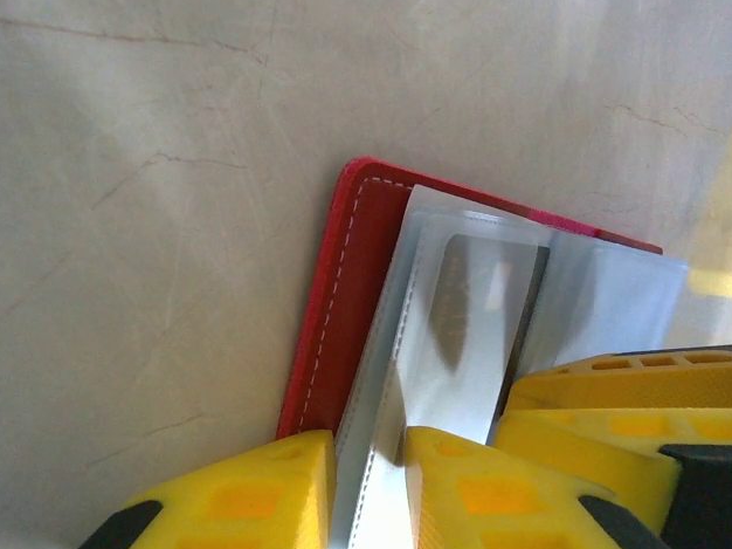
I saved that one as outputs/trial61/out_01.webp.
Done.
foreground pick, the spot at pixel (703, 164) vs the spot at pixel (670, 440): The spot at pixel (670, 440)
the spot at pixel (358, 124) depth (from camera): 3.2 in
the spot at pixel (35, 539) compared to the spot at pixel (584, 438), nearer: The spot at pixel (35, 539)
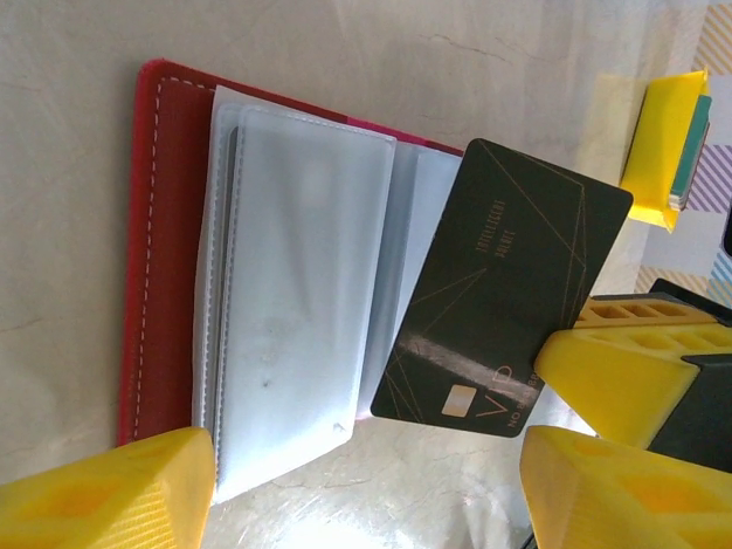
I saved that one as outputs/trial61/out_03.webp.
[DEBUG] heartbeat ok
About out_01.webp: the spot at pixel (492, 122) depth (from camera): 4.1 in
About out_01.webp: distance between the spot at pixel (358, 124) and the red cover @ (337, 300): 1.2 in
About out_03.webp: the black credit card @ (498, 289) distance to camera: 5.2 in
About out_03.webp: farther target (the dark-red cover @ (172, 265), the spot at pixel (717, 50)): The spot at pixel (717, 50)
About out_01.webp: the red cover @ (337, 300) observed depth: 3.3 in
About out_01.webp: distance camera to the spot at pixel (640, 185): 6.5 in
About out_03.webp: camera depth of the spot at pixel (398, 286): 6.1 in
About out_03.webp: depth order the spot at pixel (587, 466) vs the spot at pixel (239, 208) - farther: The spot at pixel (239, 208)
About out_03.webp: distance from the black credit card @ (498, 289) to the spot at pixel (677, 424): 2.5 in
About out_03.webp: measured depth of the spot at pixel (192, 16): 3.7 in
